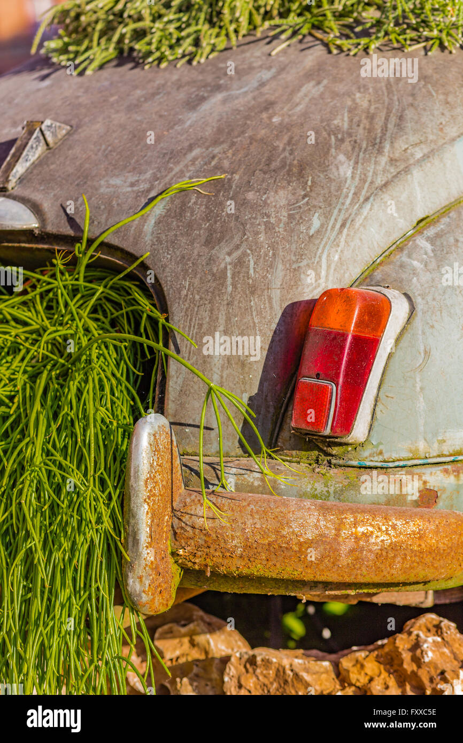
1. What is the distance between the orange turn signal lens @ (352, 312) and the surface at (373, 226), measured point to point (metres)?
They're about 0.146 meters apart.
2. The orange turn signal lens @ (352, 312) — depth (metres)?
About 0.823 meters from the camera.
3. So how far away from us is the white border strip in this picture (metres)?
That's 0.834 meters.
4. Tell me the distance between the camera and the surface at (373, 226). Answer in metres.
Around 0.913 meters.
